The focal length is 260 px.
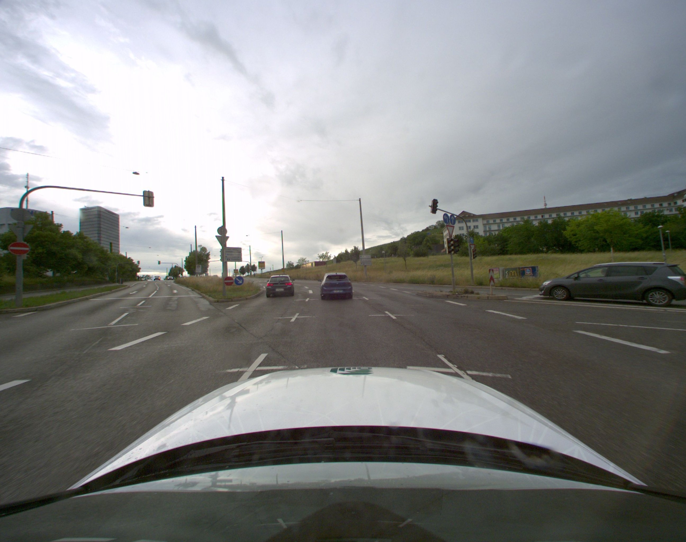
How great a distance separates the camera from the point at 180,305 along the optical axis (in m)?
13.8

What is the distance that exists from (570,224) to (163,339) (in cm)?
7287

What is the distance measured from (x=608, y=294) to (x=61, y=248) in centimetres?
6161

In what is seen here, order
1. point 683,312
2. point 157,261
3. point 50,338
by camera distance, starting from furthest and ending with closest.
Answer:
point 157,261
point 683,312
point 50,338

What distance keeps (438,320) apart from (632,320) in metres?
4.72

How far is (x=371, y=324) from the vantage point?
7.26 metres

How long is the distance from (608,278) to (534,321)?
6711mm

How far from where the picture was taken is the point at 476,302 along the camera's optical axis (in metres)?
10.9

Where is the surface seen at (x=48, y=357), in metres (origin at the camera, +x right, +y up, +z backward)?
(-5.91, -1.72, -5.07)

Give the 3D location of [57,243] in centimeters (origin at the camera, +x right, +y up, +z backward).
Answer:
(-4419, 389, -3911)

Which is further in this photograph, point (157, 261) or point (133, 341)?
point (157, 261)

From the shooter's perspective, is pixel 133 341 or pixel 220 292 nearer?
pixel 133 341

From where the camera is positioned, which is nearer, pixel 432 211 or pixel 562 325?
pixel 562 325

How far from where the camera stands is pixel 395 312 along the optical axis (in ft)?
29.9

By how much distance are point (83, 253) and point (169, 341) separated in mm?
62633

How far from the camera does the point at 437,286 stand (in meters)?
23.3

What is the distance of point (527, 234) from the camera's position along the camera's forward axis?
2510 inches

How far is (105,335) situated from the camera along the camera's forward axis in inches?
270

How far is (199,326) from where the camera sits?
7.71 metres

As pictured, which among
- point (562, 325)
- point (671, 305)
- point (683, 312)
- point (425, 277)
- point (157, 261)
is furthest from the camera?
point (157, 261)

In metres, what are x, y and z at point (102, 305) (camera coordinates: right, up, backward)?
(-13.06, -1.91, -13.65)

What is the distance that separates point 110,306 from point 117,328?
7.71m

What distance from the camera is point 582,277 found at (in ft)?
36.1
